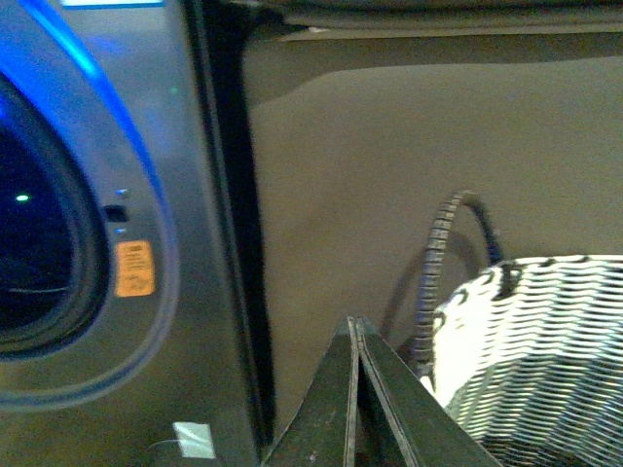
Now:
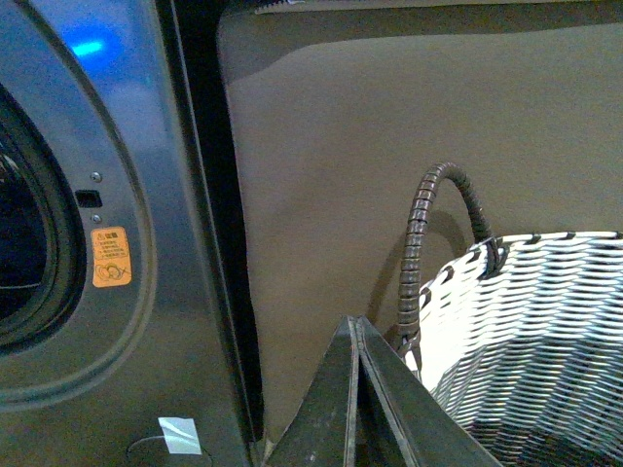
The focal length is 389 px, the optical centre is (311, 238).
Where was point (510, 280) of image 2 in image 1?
[523, 301]
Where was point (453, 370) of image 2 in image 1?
[464, 386]
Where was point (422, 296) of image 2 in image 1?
[438, 319]
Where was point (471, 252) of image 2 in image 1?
[486, 275]
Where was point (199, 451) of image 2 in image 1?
[212, 455]
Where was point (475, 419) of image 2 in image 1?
[485, 434]
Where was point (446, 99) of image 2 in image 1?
[465, 125]
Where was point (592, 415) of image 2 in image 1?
[603, 435]
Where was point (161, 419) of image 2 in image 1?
[176, 424]
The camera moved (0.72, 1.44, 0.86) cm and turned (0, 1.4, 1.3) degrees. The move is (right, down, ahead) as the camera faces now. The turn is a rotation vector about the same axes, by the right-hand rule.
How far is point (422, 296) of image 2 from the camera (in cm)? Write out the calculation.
Same point in image 1: (438, 319)
Lens distortion: small
Corrected for the turn = (438, 319) rotated by (0, -1.4, -1.3) degrees = (429, 316)
Parallax in y = 316 - 296 = 20 px
Pixels from centre = 316 - 238 = 78 px
Depth = (focal length * move down - pixels from centre * move ahead) / parallax = (389 * 1.44 - 78 * 0.86) / 20 = (560.16 - 67.08) / 20 = 493.08 / 20 = 24.7 cm
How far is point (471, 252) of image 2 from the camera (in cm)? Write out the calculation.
Same point in image 1: (486, 275)
Lens distortion: small
Corrected for the turn = (486, 275) rotated by (0, -1.4, -1.3) degrees = (475, 271)
Parallax in y = 271 - 252 = 19 px
Pixels from centre = 271 - 238 = 33 px
Depth = (focal length * move down - pixels from centre * move ahead) / parallax = (389 * 1.44 - 33 * 0.86) / 19 = (560.16 - 28.38) / 19 = 531.78 / 19 = 28.0 cm
